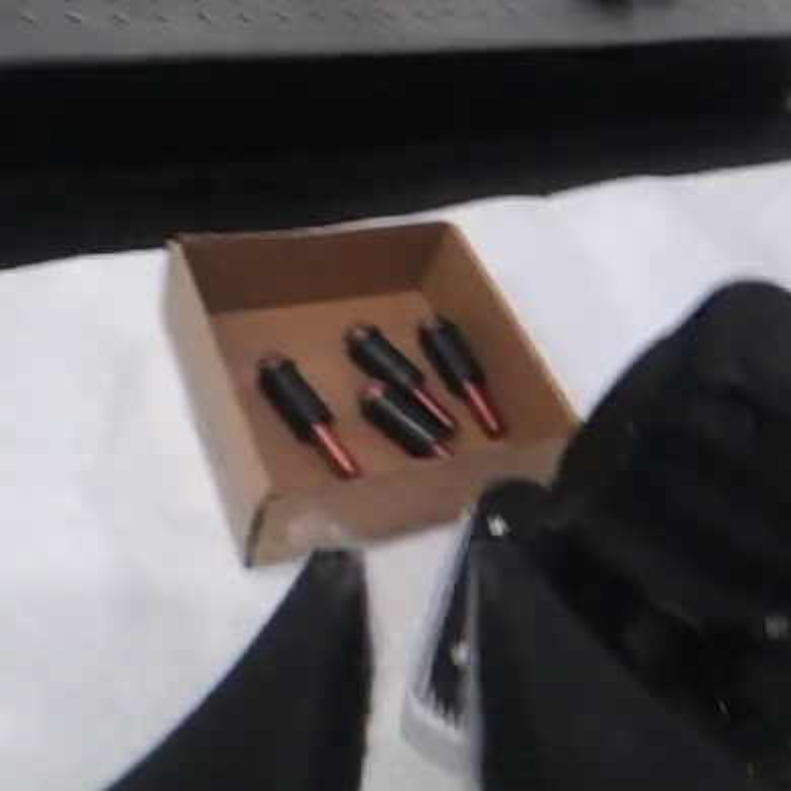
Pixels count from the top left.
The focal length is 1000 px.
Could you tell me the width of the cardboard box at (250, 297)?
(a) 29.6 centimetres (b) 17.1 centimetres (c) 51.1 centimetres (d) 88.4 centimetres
b
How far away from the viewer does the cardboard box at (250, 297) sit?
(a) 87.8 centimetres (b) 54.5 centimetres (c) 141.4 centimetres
b
